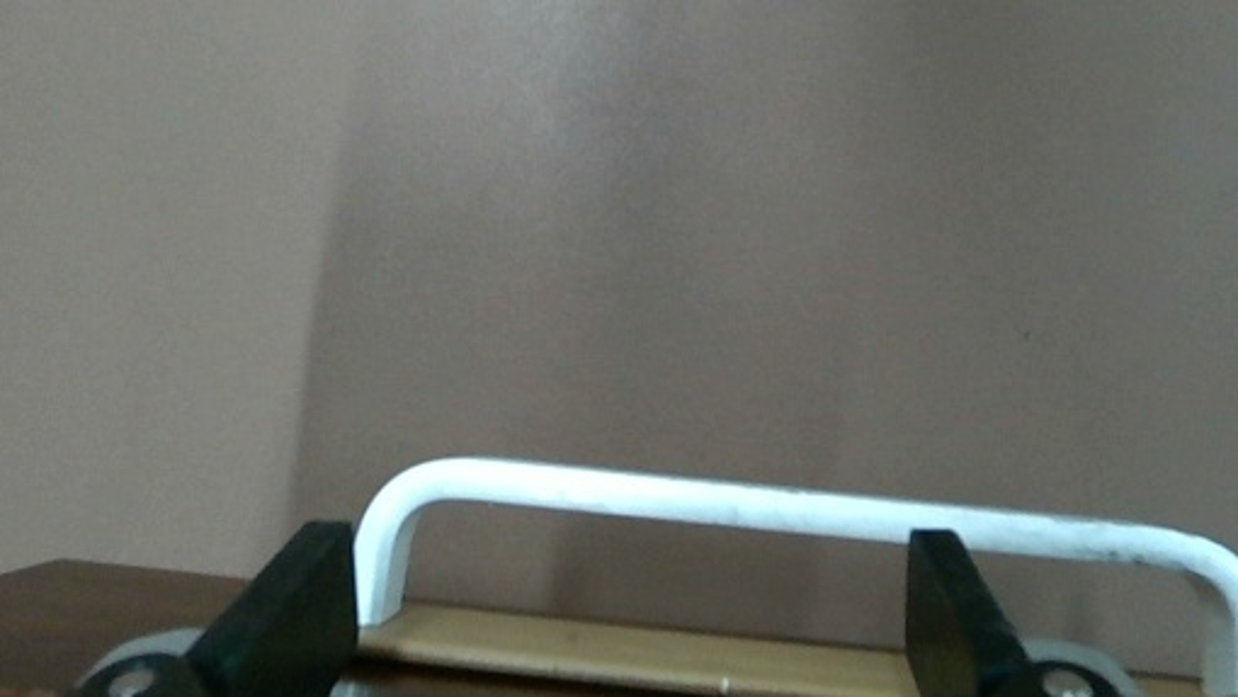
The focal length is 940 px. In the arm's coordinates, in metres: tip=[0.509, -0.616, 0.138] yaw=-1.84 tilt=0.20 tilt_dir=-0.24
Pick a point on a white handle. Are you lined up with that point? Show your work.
White handle: at (1234, 603)
Spot straight below the gripper: (662, 464)
Offset right in the image ≈ 0.121 m
Offset up in the image ≈ -0.013 m
Image right, in the arm's axes = (cos(yaw), sin(yaw)) = (cos(-1.84), sin(-1.84)) = (-0.266, -0.964)
Image up, in the arm's axes = (-sin(yaw), cos(yaw)) = (0.964, -0.266)
Move = offset right · image right + offset up · image up = 0.121 · (-0.266, -0.964) + (-0.013) · (0.964, -0.266) = (-0.045, -0.113) m
Goal = tip + move = (0.509, -0.616) + (-0.045, -0.113) = (0.464, -0.729) m
Length of the move = √((-0.045)² + (-0.113)²) = 0.122 m
Lined up (within 0.02 m)? 0.122 ≥ 0.02, so no
